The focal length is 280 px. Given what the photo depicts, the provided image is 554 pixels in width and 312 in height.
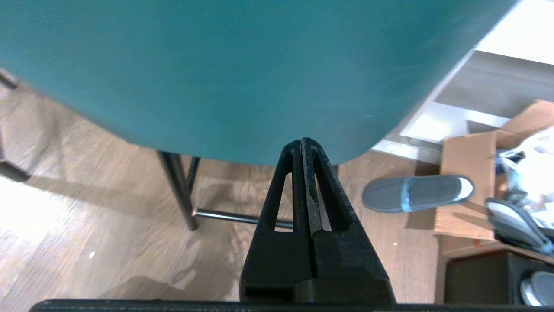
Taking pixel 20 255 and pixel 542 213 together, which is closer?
pixel 542 213

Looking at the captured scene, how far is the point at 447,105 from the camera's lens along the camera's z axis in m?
0.919

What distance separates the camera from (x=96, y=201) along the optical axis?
901 mm

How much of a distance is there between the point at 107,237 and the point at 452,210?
0.985 m

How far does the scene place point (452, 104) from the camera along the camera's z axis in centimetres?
93.2

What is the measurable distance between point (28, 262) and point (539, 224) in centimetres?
136.3

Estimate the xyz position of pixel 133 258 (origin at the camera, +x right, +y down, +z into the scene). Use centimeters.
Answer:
(-43.1, 30.2, 83.1)

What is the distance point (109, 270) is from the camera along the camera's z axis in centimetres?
81.8

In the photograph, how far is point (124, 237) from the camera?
0.855 metres

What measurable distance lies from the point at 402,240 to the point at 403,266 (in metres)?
0.075

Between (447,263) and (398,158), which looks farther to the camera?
(398,158)

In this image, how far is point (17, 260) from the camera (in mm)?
831

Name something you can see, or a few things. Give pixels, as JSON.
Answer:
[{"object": "teal backrest", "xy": [242, 73]}]

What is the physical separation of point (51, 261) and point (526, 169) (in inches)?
51.82

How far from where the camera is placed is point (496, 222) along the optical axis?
2.017 feet

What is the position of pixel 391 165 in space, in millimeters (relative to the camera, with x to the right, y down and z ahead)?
(384, 28, 958)

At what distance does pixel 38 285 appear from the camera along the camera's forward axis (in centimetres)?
80.2

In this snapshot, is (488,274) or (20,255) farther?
(20,255)
